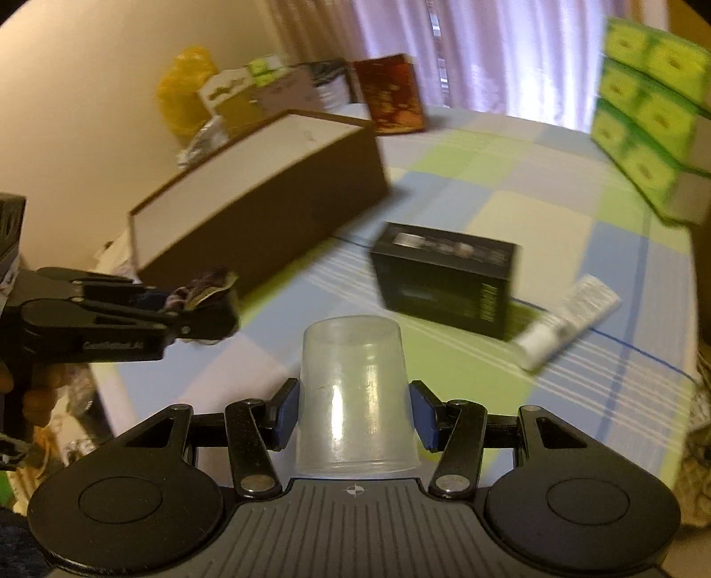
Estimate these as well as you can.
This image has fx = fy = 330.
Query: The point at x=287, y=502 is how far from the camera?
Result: 51 millimeters
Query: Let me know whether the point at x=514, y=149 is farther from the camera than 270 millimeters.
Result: Yes
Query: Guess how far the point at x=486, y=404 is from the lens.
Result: 241 millimeters
